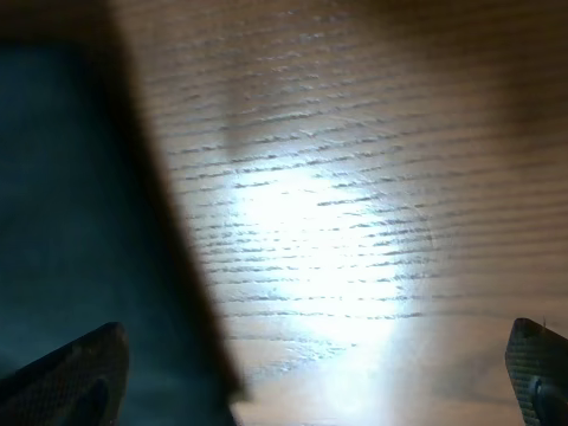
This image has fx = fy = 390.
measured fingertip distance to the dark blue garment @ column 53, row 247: 109 mm
